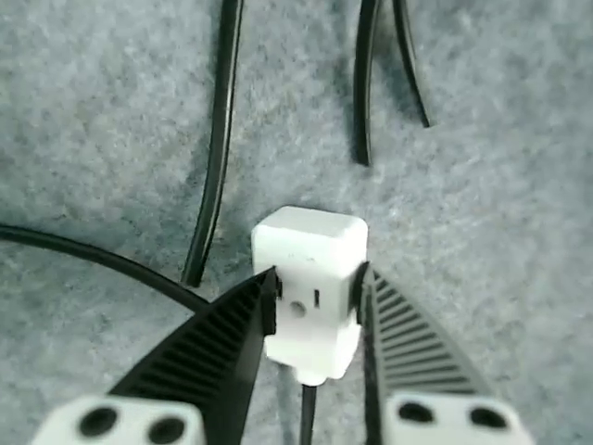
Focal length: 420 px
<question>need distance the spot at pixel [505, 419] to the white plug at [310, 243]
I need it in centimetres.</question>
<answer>Around 5.8 cm</answer>
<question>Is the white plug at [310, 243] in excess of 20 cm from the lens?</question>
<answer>Nope</answer>
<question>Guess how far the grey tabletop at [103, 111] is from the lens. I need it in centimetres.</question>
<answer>Around 11.1 cm</answer>
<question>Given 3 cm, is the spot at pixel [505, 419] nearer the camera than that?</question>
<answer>Nope</answer>
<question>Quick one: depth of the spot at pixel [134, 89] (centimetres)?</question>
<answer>Around 10.9 cm</answer>
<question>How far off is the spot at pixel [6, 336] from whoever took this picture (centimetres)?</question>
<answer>Around 14.5 cm</answer>
